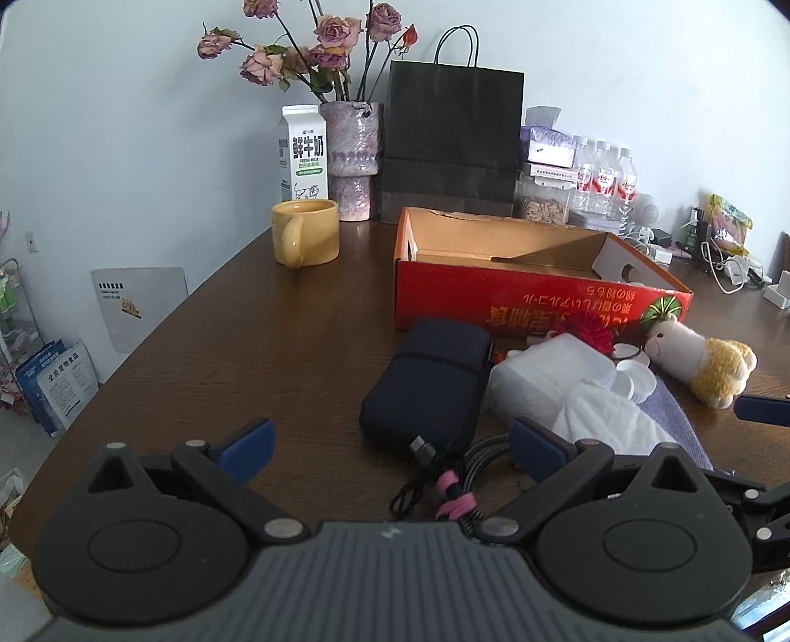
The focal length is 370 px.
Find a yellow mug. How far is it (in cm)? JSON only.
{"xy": [305, 228], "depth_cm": 45.9}
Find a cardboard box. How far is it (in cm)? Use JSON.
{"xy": [514, 277], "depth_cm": 31.0}
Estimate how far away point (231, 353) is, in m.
0.312
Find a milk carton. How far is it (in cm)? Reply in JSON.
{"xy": [302, 128], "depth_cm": 56.1}
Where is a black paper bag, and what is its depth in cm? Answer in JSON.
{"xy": [454, 121], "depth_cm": 59.9}
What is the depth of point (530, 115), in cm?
63.7
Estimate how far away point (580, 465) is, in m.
0.081
